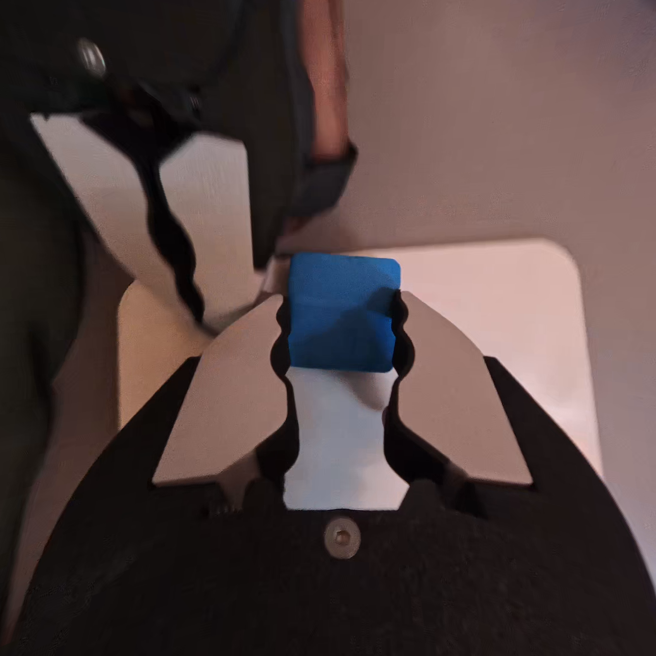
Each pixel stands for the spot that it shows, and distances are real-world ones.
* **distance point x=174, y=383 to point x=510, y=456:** 83 millimeters
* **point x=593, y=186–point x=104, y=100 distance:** 210 millimeters
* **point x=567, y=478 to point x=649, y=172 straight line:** 186 millimeters
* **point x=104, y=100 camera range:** 88 millimeters
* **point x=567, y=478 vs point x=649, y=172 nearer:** Point x=567, y=478
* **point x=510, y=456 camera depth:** 65 millimeters
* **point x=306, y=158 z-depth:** 84 millimeters
